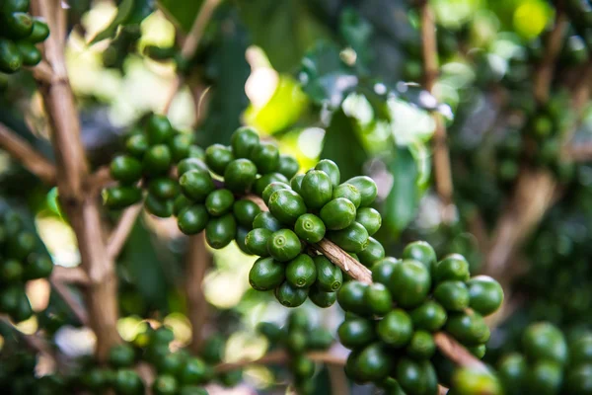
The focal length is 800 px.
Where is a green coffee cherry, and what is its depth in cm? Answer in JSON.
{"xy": [350, 238], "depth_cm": 27.4}
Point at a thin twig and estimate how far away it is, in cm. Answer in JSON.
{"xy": [196, 288], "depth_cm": 45.2}
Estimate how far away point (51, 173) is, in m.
0.348
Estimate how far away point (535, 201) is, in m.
0.489
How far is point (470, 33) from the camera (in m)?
0.514
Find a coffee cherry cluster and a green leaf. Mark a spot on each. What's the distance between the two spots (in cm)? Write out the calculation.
Coffee cherry cluster: pixel (150, 167), depth ≈ 32.5 cm
Green leaf: pixel (402, 191), depth ≈ 40.6 cm
Gap across the image ≈ 11.3 cm
Depth gap = 40.6 - 32.5 = 8.1 cm
Distance = √(gap across the image² + depth gap²) = √(11.3² + 8.1²) = 13.9 cm
